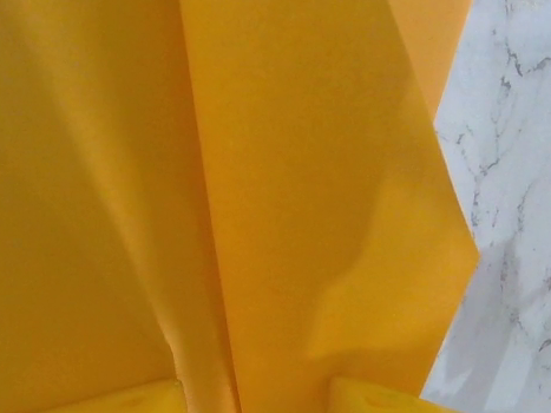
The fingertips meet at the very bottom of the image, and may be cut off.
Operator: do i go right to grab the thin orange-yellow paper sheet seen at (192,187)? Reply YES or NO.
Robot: NO.
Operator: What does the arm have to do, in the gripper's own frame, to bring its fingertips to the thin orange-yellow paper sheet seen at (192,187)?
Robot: Left: 1.0 cm, up: 4.4 cm and forward: 0.6 cm.
